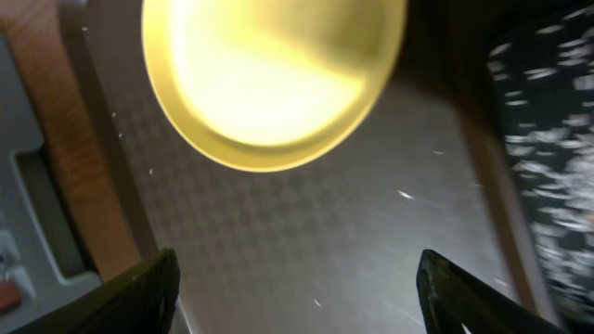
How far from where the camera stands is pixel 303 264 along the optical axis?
0.737ft

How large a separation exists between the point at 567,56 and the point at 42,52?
0.431 metres

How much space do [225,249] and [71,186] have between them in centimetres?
20.4

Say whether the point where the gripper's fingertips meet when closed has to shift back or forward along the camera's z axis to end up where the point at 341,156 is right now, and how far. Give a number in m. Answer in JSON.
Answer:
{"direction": "forward", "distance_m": 0.104}

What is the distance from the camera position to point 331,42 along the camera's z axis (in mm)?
185

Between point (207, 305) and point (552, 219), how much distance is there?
0.264 meters

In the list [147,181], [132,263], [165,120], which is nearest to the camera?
[165,120]

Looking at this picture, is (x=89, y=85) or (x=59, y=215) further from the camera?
(x=59, y=215)

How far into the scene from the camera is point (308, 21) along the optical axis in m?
0.189

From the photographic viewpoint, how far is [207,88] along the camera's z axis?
22.8 cm

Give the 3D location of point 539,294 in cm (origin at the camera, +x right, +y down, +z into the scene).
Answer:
(13.7, 7.2, 16.7)

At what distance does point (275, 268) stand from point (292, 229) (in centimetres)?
3.8

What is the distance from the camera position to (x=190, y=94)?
0.232m

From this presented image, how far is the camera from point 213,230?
0.836 feet

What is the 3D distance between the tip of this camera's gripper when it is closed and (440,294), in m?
0.042

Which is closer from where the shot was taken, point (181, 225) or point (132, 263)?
point (181, 225)

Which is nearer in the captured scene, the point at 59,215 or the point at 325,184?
the point at 325,184

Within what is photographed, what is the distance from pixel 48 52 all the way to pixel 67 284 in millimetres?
239

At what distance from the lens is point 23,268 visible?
0.284 metres

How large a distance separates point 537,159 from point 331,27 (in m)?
0.136

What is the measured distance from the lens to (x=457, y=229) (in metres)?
0.178

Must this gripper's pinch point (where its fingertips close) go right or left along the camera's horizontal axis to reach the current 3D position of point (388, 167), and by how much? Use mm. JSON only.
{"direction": "right", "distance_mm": 59}

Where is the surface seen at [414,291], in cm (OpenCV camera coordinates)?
(7.8, 8.2, 19.4)

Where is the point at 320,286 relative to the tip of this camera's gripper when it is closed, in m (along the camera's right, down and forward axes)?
(0.020, 0.054, 0.127)

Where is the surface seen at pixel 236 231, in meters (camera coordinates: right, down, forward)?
(-0.047, 0.053, 0.245)

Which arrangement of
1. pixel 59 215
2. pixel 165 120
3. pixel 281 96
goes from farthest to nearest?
pixel 59 215
pixel 165 120
pixel 281 96

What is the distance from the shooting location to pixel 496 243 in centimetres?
17.1
